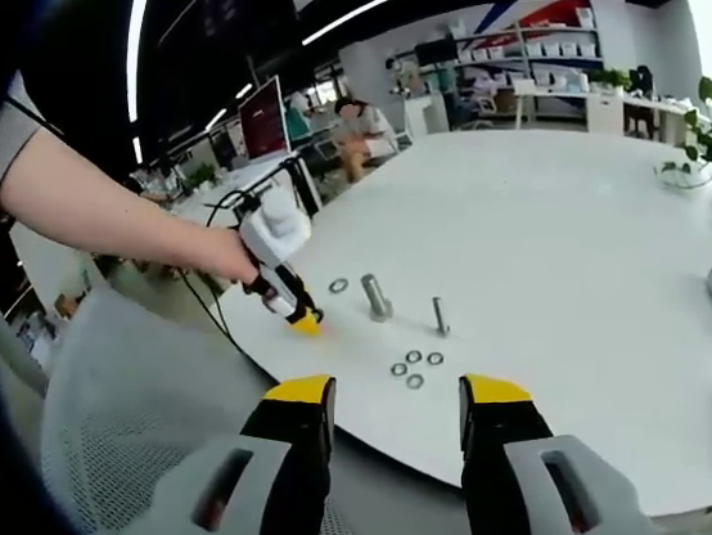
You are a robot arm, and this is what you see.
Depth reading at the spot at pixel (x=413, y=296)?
382 millimetres or so.
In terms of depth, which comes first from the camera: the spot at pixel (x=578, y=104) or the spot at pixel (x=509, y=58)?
The spot at pixel (x=578, y=104), I think.
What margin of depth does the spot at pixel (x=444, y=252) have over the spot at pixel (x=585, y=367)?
Close to 239 millimetres.
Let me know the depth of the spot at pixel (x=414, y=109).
3279 millimetres or so.
